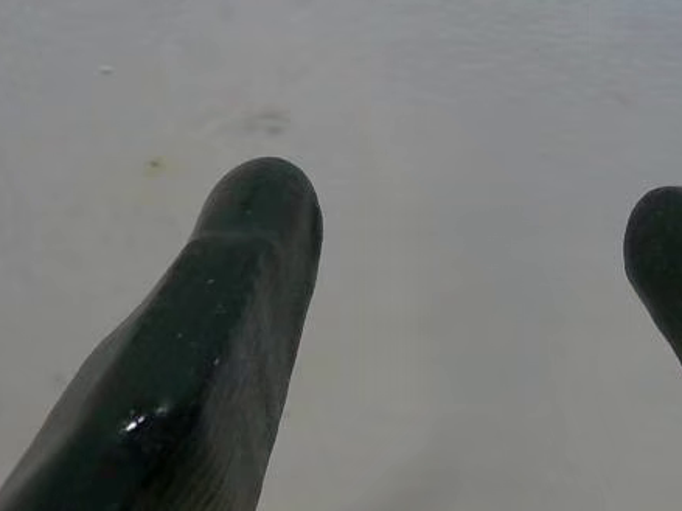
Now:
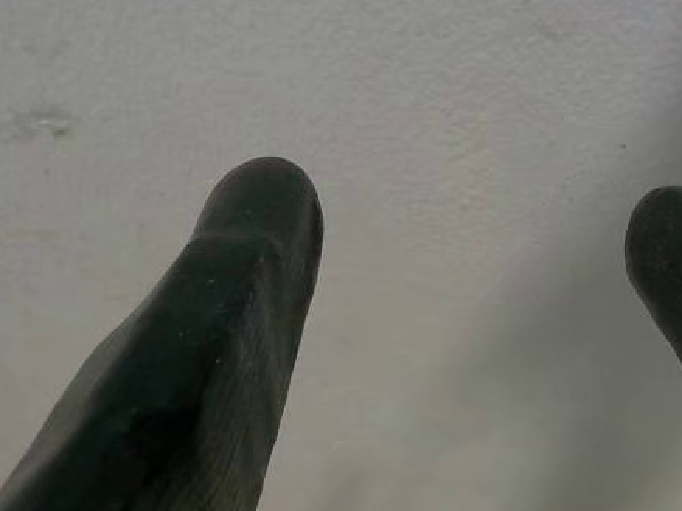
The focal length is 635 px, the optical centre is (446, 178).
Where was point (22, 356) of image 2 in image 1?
hidden
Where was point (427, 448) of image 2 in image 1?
[440, 463]
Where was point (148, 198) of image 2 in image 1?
hidden
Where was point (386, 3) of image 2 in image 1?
[485, 95]
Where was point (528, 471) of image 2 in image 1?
[520, 495]
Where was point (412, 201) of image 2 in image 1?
[474, 232]
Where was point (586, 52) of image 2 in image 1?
[603, 137]
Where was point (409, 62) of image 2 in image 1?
[492, 134]
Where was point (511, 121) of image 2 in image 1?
[551, 180]
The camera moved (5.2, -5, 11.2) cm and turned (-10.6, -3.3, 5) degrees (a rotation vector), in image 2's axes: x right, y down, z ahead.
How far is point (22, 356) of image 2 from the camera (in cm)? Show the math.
Same point in image 1: hidden, so can't triangulate
Estimated depth ≈ 34.8 cm
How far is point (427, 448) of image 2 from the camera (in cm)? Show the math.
Same point in image 1: (440, 463)
Lens distortion: small
Without the rotation = (440, 463) rotated by (10.6, 3.3, -5) degrees = (494, 330)
Parallax in y = 330 - 448 = -118 px
Pixels from centre = 330 - 178 = 152 px
Depth = (focal length * move down - pixels from centre * move ahead) / parallax = (635 * (-5) - 152 * 11.2) / (-118) = (-3175 - 1702.4) / (-118) = -4877.4 / (-118) = 41.3 cm
